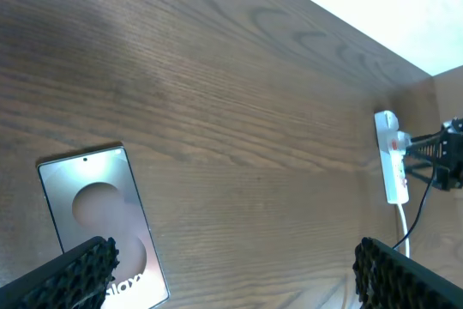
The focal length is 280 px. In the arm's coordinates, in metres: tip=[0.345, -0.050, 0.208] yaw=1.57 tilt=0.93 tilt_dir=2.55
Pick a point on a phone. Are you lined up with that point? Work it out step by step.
Phone: at (88, 181)
Spot straight below the gripper: (98, 238)
Gap right in the image ≈ -0.017 m
Gap up in the image ≈ 0.050 m
Image right, in the arm's axes = (cos(yaw), sin(yaw)) = (cos(1.57), sin(1.57)) = (0.001, 1.000)
Image up, in the arm's axes = (-sin(yaw), cos(yaw)) = (-1.000, 0.001)
Move = gap right * image right + gap up * image up = -0.017 * (0.001, 1.000) + 0.050 * (-1.000, 0.001) = (-0.050, -0.017) m
Goal = tip + move = (0.345, -0.050) + (-0.050, -0.017) = (0.295, -0.067) m
Distance to move = sqrt((-0.050)^2 + (-0.017)^2) = 0.053 m
Lined up (within 0.02 m)? 0.053 >= 0.02, so no
